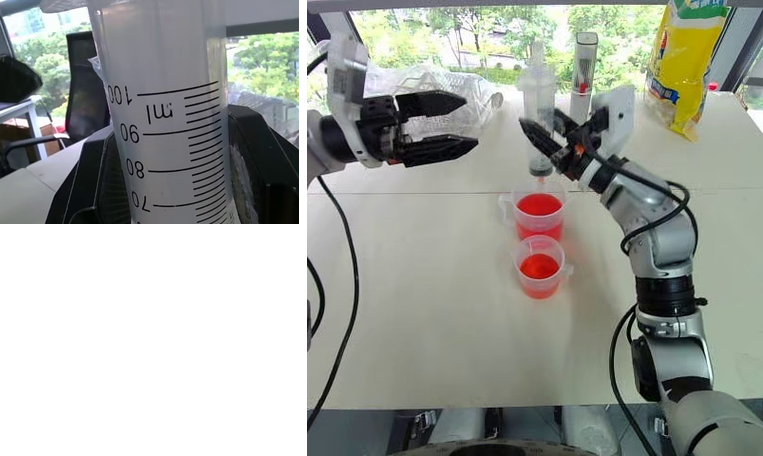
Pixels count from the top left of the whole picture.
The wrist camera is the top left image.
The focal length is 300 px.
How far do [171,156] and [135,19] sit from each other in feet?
0.117

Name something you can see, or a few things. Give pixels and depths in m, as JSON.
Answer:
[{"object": "barrel", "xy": [169, 148], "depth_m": 0.079}]

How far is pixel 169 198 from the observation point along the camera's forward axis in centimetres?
8.3

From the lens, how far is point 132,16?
7.2 cm

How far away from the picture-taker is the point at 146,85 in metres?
0.075

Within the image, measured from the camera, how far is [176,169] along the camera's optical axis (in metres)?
0.080

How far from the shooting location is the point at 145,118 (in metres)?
0.077

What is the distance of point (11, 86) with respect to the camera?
196 millimetres

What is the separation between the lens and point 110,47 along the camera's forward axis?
0.251 ft

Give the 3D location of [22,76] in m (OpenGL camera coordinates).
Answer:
(-0.082, 0.023, -0.194)

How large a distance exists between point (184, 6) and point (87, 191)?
48 millimetres

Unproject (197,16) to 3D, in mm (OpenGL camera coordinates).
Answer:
(11, 23, -73)

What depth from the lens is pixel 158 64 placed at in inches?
2.89

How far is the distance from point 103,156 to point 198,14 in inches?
1.68
